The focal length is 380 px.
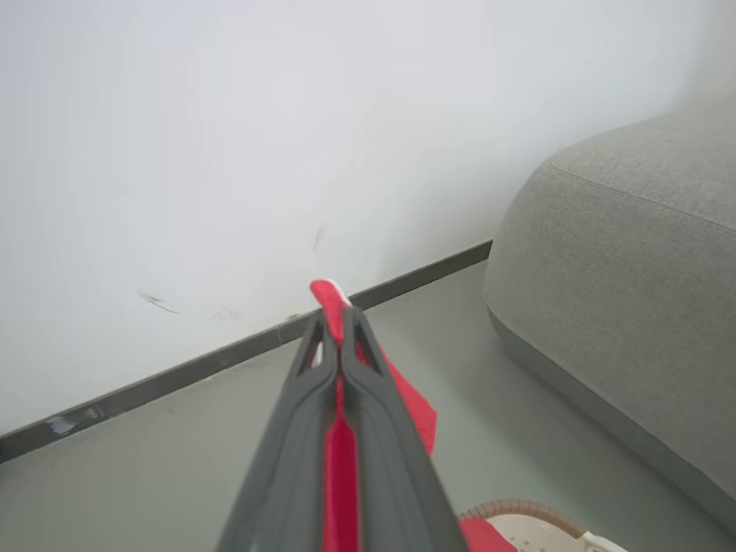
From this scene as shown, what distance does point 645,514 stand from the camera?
46.5cm

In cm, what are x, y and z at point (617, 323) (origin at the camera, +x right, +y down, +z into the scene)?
(27.4, 5.2, 41.6)

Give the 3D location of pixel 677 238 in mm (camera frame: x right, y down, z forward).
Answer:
(293, -36, 360)

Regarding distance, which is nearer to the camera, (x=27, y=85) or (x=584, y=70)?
(x=27, y=85)

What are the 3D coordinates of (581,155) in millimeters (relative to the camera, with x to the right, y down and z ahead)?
(257, -146, 463)

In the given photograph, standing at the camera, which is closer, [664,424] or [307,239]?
[664,424]

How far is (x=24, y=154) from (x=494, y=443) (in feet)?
2.346

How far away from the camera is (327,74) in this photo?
52.8 centimetres

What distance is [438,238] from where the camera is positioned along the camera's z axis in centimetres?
81.3

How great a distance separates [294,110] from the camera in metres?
0.528

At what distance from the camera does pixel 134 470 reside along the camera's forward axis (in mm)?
517

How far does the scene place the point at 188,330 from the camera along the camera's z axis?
60.5 centimetres

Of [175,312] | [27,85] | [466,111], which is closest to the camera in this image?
[27,85]

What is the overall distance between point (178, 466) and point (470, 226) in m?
0.724

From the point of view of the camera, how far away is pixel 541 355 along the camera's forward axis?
0.538 metres

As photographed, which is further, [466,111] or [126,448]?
[466,111]

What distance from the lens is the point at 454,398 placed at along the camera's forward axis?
61.6 cm

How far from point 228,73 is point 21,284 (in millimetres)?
386

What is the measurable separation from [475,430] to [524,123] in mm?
600

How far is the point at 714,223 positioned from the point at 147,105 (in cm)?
60.7

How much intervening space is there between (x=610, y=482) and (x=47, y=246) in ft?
2.658

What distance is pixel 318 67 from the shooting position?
51.7cm

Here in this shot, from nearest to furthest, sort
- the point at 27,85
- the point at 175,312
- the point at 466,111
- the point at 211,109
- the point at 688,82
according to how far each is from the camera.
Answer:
the point at 27,85
the point at 211,109
the point at 175,312
the point at 466,111
the point at 688,82
